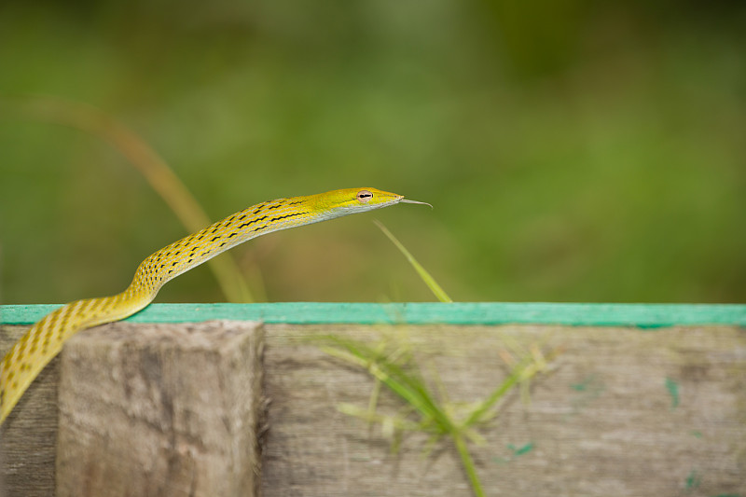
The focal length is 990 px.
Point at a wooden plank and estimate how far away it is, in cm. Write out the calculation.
Pixel: (159, 410)
Edge pixels: (59, 434), (260, 388)
Apparent span = sqrt((260 - 59)^2 + (434 - 388)^2) = 206 px
Physical span ≈ 6.3 cm
Depth = focal length * physical span / apparent span = 990 * 6.3 / 206 = 30.3 cm
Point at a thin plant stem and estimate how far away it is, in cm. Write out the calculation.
Pixel: (417, 266)
Edge pixels: (377, 221), (448, 302)
Apparent span = sqrt((448 - 377)^2 + (302 - 221)^2) = 108 px
Physical span ≈ 3.7 cm
Depth = focal length * physical span / apparent span = 990 * 3.7 / 108 = 33.9 cm
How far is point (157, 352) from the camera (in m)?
0.298
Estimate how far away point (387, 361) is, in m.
0.308
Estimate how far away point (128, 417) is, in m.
0.299
